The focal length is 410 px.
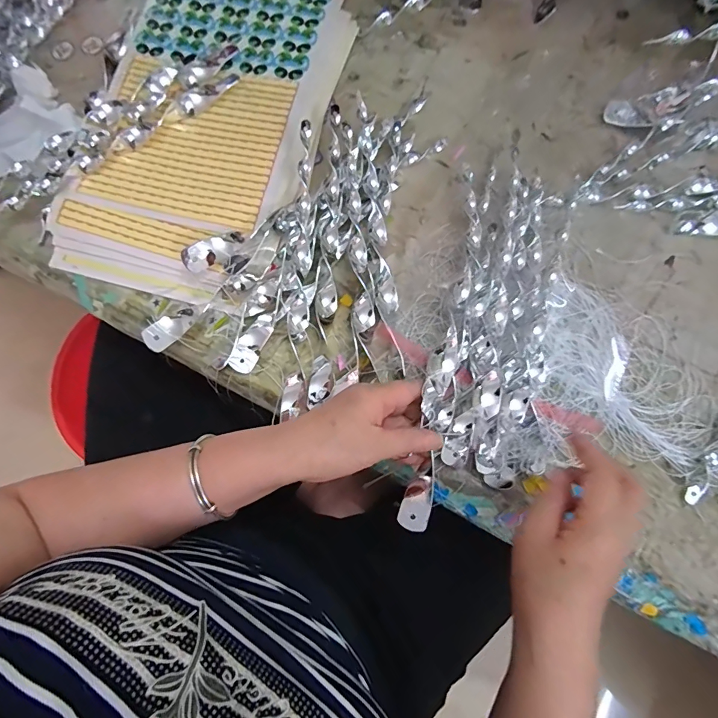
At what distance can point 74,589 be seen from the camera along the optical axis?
20.0 cm

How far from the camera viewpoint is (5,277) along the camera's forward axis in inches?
79.25

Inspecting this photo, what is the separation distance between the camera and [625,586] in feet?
1.118

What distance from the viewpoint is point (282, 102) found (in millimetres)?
436

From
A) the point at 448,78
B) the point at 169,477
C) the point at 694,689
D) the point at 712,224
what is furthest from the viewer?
the point at 694,689

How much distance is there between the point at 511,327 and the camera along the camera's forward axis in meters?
0.383

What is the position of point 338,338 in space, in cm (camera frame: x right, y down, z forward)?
(-1.9, -2.0, 39.3)

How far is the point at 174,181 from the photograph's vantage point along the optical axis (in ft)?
1.394

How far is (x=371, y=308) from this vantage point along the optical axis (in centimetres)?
38.7

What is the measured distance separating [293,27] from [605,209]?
0.390 metres

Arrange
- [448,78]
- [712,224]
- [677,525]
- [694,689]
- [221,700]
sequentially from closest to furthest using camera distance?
[221,700] → [677,525] → [712,224] → [448,78] → [694,689]

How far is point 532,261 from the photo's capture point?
0.391 metres

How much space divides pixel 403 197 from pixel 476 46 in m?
0.213

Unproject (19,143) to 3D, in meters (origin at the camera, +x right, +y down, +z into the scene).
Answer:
(-0.358, -0.227, 0.429)

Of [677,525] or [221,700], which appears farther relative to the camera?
[677,525]

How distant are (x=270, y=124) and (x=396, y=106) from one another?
0.452ft

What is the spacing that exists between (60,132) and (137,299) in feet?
0.644

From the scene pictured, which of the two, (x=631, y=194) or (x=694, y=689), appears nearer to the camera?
(x=631, y=194)

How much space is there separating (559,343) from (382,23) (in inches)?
15.79

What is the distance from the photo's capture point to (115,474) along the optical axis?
0.285m

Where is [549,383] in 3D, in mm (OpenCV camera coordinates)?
(175, 22, 373)

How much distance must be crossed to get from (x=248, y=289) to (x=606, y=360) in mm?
341

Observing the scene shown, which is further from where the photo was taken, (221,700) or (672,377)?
(672,377)
